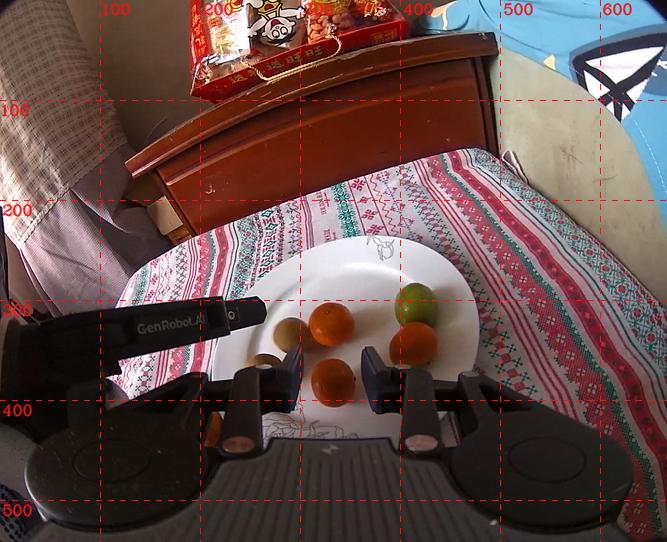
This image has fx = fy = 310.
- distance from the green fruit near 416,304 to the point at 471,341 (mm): 43
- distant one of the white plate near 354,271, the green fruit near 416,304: white plate
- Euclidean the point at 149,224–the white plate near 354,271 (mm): 488
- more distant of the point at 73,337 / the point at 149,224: point at 149,224
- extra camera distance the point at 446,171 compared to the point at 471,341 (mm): 169
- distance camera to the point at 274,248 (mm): 340
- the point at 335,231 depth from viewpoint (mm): 332
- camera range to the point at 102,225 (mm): 474
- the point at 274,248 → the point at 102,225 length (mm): 403
